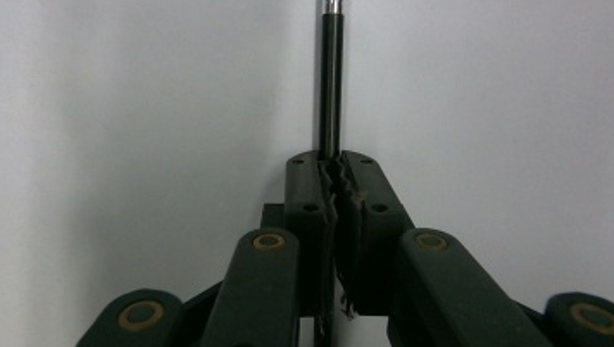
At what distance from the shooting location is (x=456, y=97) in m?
0.106

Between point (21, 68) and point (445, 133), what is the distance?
0.122m

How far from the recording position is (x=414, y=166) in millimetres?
109

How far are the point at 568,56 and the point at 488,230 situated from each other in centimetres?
5.3

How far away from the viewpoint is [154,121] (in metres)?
0.105

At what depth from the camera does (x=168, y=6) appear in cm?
10.1

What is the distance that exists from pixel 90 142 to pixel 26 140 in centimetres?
1.9

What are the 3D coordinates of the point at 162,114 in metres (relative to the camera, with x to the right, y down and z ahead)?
(-0.041, -0.017, 0.105)

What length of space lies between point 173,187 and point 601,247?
5.03 inches

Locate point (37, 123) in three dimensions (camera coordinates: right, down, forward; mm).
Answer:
(-78, -14, 105)

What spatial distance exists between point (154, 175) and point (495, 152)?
0.099 m

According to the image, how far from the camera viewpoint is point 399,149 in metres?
0.108

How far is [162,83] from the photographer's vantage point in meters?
0.104

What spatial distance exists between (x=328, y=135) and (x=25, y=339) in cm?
11.4

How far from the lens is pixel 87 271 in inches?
4.38

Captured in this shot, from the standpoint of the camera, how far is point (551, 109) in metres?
0.107

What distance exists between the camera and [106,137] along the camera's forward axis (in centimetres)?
10.6

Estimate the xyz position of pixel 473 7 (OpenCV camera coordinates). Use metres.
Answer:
(0.045, -0.045, 0.103)
